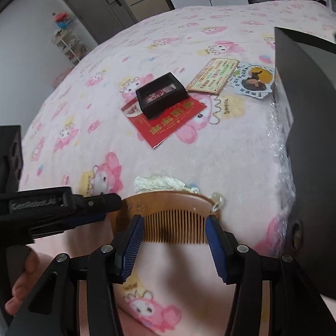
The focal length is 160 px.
Say the depth of pixel (278, 232). No need to be exact. -> 10 cm.
Say the depth of the printed card @ (212, 75). No need to be exact. -> 21 cm.
Say the depth of the red envelope @ (166, 121). No need to be exact. -> 21 cm.
Say the depth of the round sticker @ (252, 80). No need to be exact. -> 18 cm.
Say the depth of the pale tassel @ (158, 184). No need to be exact. -> 17 cm.
Say the depth of pixel (273, 154). No need to be exact. -> 14 cm.
How far off is the wooden comb @ (166, 207) from whoever took this picture? No need to be exact. -> 14 cm.
distance from the pale tassel @ (158, 184) to the red envelope @ (166, 121)? No need to be exact. -> 9 cm.
